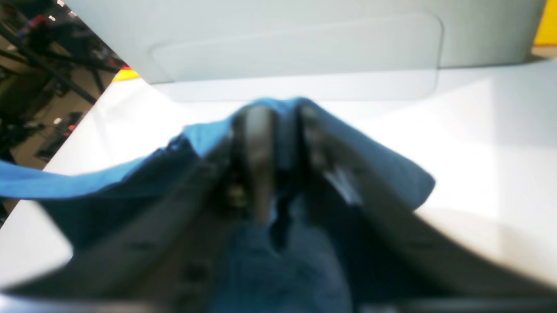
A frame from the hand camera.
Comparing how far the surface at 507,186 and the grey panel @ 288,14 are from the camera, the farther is the grey panel @ 288,14.
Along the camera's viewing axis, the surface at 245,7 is 43.0 centimetres out.
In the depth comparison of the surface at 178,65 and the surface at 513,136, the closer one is the surface at 513,136.
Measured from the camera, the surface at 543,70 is 36.6 centimetres away.
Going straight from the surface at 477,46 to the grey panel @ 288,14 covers 26.6 centimetres.
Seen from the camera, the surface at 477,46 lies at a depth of 37.4 centimetres.
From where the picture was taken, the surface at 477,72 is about 40.1 centimetres away.
